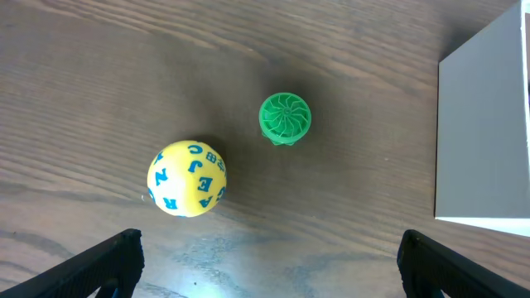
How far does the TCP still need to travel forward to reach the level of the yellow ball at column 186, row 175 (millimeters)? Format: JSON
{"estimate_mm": 105}
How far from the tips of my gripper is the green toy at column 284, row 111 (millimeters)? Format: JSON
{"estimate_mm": 182}
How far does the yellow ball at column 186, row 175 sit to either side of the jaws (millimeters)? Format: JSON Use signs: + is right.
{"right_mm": -61}
